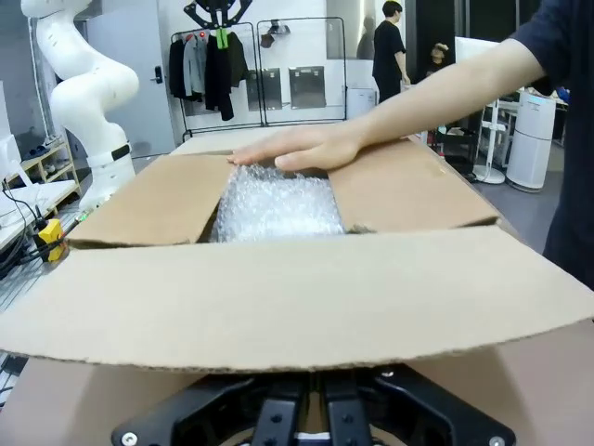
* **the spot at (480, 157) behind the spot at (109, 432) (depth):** 2.73 m.
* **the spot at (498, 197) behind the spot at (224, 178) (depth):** 2.02 m.
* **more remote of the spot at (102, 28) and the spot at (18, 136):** The spot at (102, 28).
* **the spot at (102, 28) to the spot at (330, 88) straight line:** 2.95 m.
